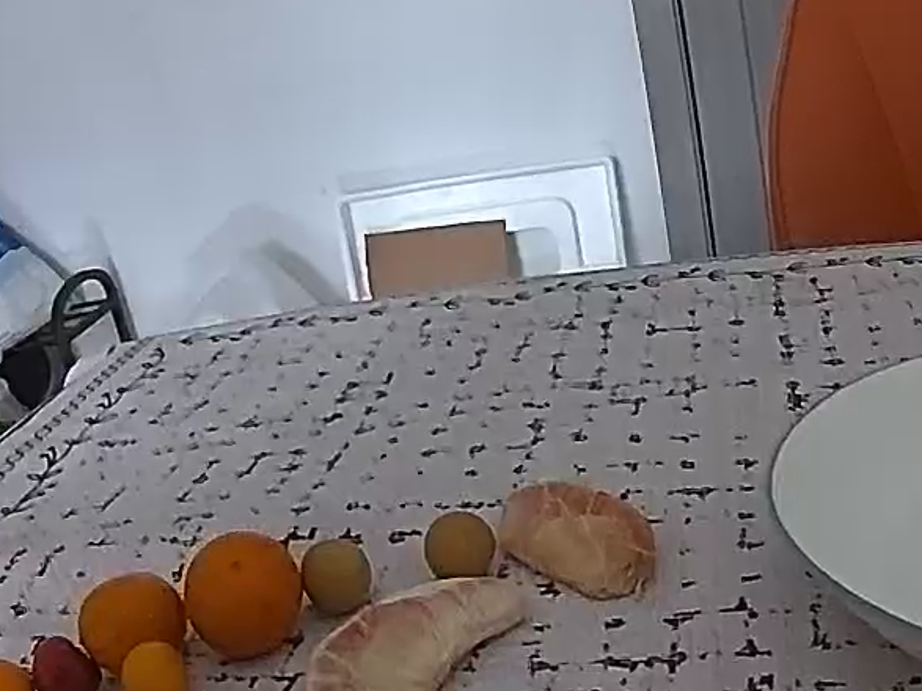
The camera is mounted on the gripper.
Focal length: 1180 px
- Which vertical line of a 3x3 composition grid lies closer to the small orange fruit at (241, 580): left or right?
- left
- If a scanner read this picture from top to bottom, which of the peeled pomelo segment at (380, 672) or the small brown round fruit at (459, 544) would get scanned first?
- the small brown round fruit
- Ranking the objects by how close they appear to the image's bottom edge, closest first, does the peeled pomelo segment rank above the small brown round fruit at (459, 544)?
- yes
- With sorted(objs, key=lambda o: o.x), would the small orange fruit at (241, 580) appear after or before a detection at the image's centre column?
- before
